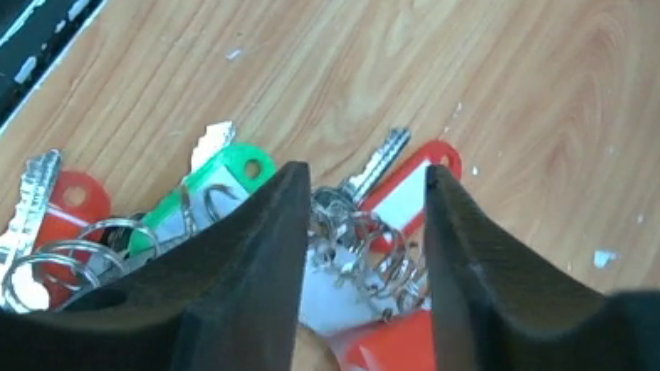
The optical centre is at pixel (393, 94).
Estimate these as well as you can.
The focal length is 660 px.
**Express the red tag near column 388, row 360's location in a fingertip-centered frame whose axes match the camera (x right, y down, z forward). Units: cm.**
(0.5, 6.6, 6.2)

**Camera-frame coordinates of the key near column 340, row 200 (x right, y down, z forward), in cm?**
(-1.8, 3.5, 22.0)

